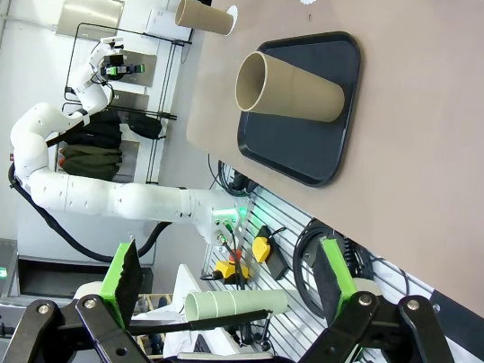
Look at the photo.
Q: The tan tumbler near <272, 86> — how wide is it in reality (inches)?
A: 2.9
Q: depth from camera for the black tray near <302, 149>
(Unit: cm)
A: 57.2
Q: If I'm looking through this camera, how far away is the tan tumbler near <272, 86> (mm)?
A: 414
